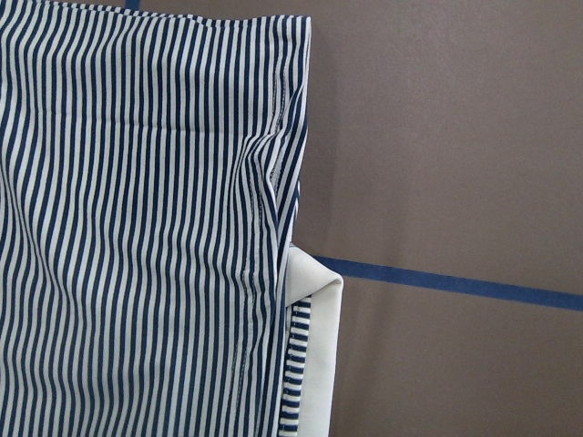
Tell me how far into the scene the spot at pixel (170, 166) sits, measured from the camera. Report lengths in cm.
It's about 26.5 cm away.
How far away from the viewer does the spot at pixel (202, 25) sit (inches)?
10.6 in.
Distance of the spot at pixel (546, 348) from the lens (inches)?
Close to 10.3 in.
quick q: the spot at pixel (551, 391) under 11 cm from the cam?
Nope
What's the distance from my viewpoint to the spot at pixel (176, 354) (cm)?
The spot at pixel (176, 354) sits about 25.5 cm away.
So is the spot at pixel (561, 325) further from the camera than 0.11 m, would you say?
Yep
